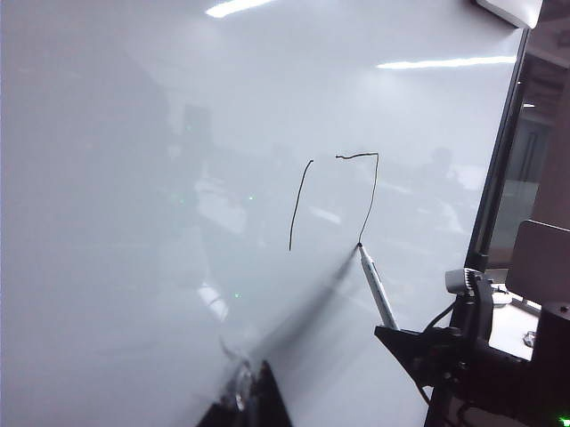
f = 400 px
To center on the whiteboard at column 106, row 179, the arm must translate left.
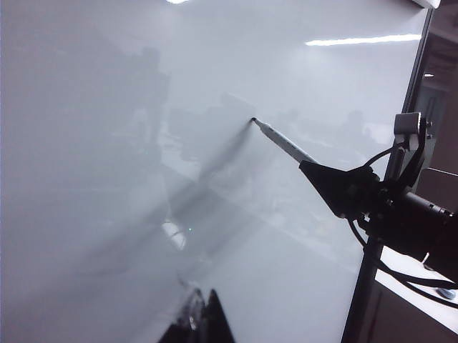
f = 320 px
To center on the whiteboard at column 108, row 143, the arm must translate left.
